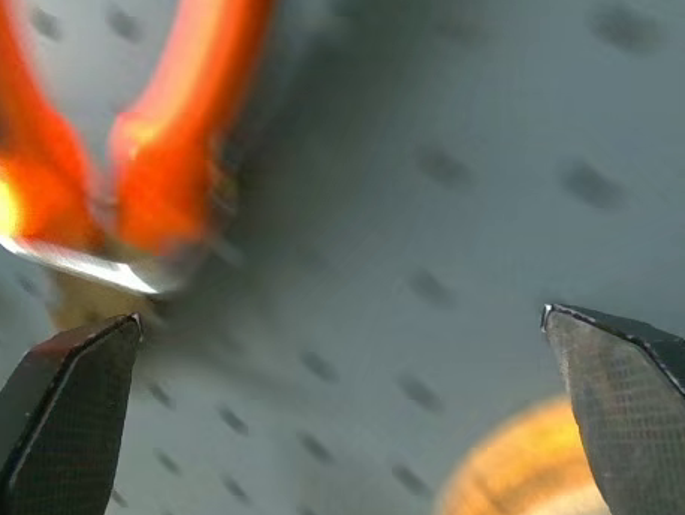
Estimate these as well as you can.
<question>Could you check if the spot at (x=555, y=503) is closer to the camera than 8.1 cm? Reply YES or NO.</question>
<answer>NO</answer>
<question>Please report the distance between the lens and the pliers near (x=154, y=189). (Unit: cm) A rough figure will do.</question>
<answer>10 cm</answer>
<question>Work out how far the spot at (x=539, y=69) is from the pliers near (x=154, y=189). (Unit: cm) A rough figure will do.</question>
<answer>7 cm</answer>
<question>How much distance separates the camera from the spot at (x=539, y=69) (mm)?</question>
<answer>94 mm</answer>
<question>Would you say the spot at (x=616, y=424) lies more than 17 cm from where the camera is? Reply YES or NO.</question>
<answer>NO</answer>
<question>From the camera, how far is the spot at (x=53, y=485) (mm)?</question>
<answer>65 mm</answer>
